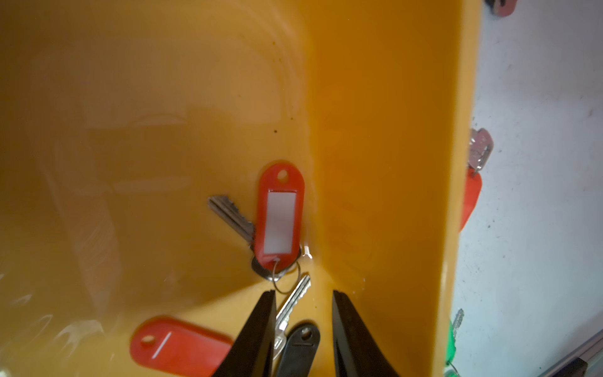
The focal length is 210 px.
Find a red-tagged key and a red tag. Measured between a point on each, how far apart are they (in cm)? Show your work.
Red-tagged key: pixel (281, 181), depth ≈ 10.1 cm
Red tag: pixel (174, 347), depth ≈ 10.0 cm
Gap across the image ≈ 9.0 cm
Depth gap = 10.1 - 10.0 = 0.1 cm
Straight-line distance = √(gap across the image² + depth gap²) = √(9.0² + 0.1²) = 9.0 cm
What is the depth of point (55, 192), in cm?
7.5
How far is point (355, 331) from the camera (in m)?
0.07
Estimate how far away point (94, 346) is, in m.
0.09
